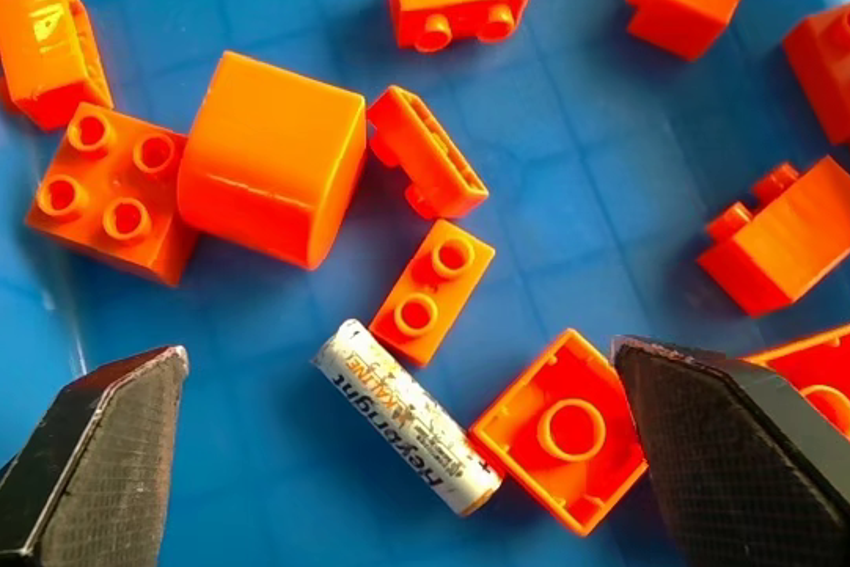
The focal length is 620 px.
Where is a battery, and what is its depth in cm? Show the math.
Location: (407, 417)
Edge pixels: (330, 336), (486, 500)
Size in the image = sqrt((486 - 330)^2 + (500 - 336)^2) = 226 px
Actual size: about 4.6 cm
Depth = focal length * actual size / size in the image = 620 * 4.6 / 226 = 12.6 cm
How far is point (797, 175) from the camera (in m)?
0.138
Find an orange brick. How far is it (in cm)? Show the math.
Location: (431, 294)
Edge pixels: (395, 349), (468, 234)
Size in the image = sqrt((468 - 395)^2 + (349 - 234)^2) = 136 px
Actual size: about 3.0 cm
Depth = focal length * actual size / size in the image = 620 * 3.0 / 136 = 13.7 cm
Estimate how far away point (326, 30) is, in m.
0.159
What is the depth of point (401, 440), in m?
0.128
